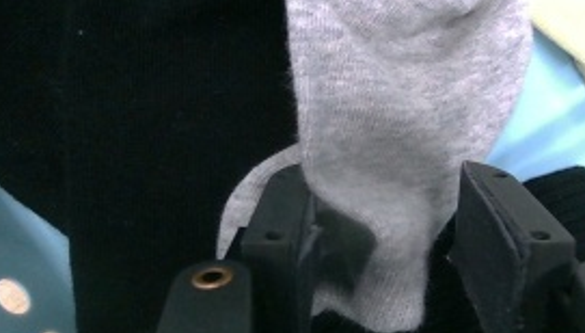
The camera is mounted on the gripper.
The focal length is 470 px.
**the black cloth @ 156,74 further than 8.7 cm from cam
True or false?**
True

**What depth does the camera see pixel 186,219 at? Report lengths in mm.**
Somewhere near 118 mm.

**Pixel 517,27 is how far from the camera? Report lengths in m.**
Close to 0.092 m.

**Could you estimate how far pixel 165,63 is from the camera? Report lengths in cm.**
I'd estimate 11.2 cm.

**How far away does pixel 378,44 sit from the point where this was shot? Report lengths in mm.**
It's 82 mm away.

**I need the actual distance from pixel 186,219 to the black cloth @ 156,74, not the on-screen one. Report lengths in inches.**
Roughly 1.4 in in a straight line.

